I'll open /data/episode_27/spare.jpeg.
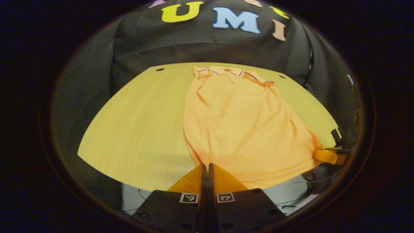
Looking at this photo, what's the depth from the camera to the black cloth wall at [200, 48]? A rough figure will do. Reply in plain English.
Somewhere near 625 mm.

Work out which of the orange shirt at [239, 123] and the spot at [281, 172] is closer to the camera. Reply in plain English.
Pretty sure it's the spot at [281, 172].

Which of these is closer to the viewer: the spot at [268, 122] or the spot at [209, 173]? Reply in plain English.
That's the spot at [209, 173].

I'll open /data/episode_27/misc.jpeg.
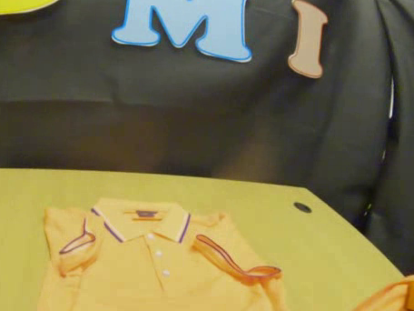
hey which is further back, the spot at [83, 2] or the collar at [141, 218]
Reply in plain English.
The spot at [83, 2] is the more distant one.

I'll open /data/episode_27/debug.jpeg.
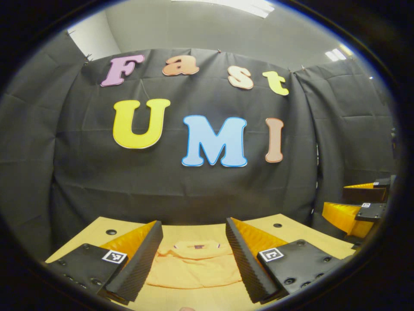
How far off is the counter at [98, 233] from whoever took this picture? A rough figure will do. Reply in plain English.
Somewhere near 399 mm.

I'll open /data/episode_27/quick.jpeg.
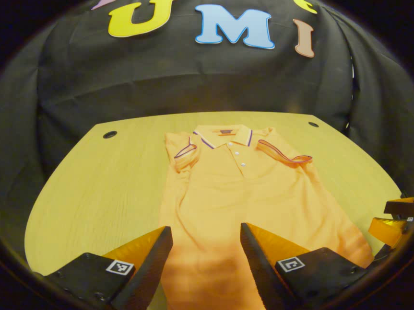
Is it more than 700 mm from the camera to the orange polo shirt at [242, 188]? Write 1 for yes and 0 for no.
0

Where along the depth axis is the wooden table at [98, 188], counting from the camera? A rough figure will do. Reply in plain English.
Looks like 266 mm.

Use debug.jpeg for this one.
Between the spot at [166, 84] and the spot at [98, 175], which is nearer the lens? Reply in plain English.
The spot at [98, 175] is nearer the lens.

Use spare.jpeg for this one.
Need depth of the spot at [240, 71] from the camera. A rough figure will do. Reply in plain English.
It's roughly 491 mm from the lens.

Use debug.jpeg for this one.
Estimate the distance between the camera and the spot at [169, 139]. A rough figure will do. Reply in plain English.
Depth: 775 mm.

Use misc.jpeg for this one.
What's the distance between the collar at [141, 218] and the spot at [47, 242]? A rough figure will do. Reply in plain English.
~180 mm

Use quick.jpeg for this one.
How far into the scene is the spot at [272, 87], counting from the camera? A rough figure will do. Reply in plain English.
I'd estimate 639 mm.

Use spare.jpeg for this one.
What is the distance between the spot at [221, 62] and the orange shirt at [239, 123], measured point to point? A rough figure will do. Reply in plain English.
roughly 709 mm

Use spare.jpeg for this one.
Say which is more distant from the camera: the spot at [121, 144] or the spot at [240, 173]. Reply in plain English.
The spot at [121, 144], I'd say.

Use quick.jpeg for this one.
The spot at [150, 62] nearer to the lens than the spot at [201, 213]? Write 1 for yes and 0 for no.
0

